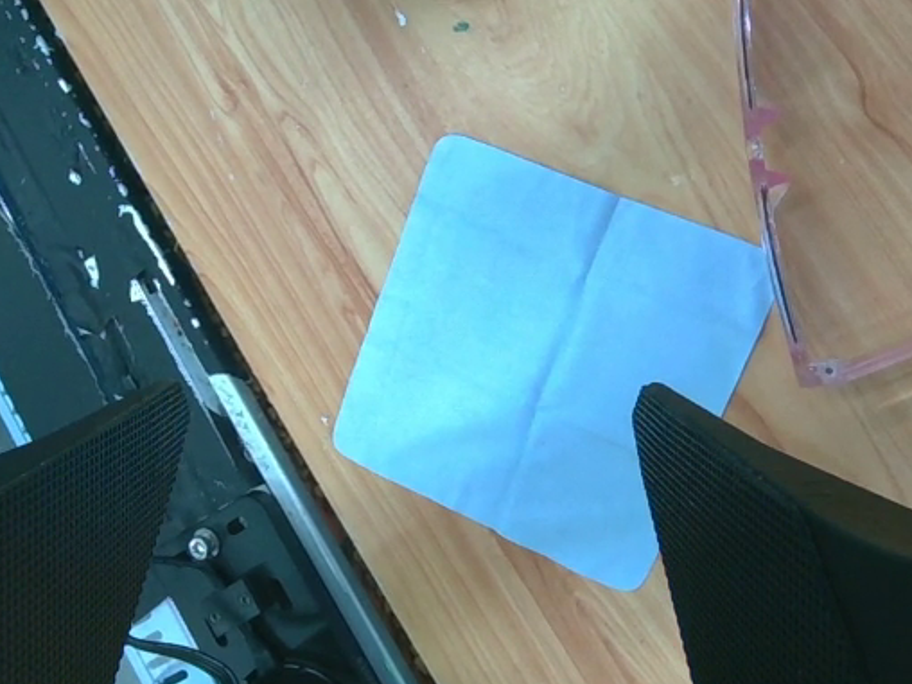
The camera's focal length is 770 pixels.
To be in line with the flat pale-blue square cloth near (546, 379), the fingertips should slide 1.8 inches right.
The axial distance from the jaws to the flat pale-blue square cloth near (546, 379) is 3.3 inches.
